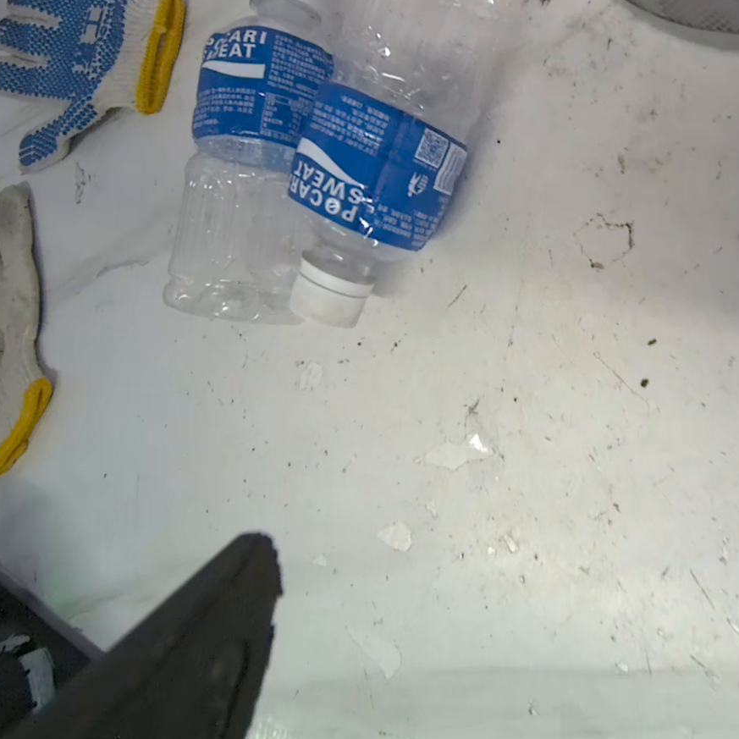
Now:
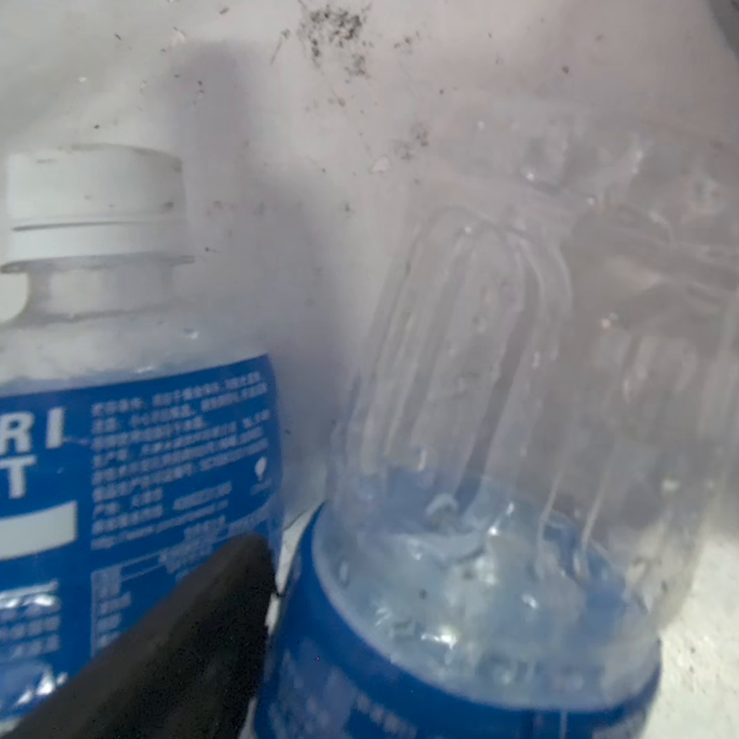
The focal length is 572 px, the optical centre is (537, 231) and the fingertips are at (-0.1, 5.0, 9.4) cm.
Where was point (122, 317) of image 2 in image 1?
[290, 22]
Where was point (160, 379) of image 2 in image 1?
[300, 38]
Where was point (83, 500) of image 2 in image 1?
[267, 65]
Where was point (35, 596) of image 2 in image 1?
[248, 93]
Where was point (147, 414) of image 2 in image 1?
[293, 47]
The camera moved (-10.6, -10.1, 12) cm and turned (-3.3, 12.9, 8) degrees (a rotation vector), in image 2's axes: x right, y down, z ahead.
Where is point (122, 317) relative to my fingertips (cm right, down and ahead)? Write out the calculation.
In image 1: (290, 22)
Lens distortion: small, but non-square pixels can throw off triangulation
Depth by eye ≈ 10.7 cm
Right of the camera = (x - centre x) · depth / focal length = (122 - 537) · 10.7 / 572 = -7.8 cm
Down from the camera = (y - centre y) · depth / focal length = (317 - 231) · 10.7 / 572 = 1.6 cm
From the fingertips = (right, down, depth) - fingertips = (-7.8, 1.6, 10.7) - (-0.1, 5.0, 9.4) = (-7.7, -3.4, 1.3) cm
If I closed now, would that point be between the fingertips? no
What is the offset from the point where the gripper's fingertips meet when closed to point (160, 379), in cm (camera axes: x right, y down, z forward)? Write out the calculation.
In image 1: (300, 38)
Lens distortion: small, but non-square pixels can throw off triangulation
Depth by eye ≈ 10.1 cm
Right of the camera = (x - centre x) · depth / focal length = (160 - 537) · 10.1 / 572 = -6.7 cm
Down from the camera = (y - centre y) · depth / focal length = (379 - 231) · 10.1 / 572 = 2.6 cm
From the fingertips = (right, down, depth) - fingertips = (-6.7, 2.6, 10.1) - (-0.1, 5.0, 9.4) = (-6.6, -2.4, 0.7) cm
If I closed now, would that point be between the fingertips? no
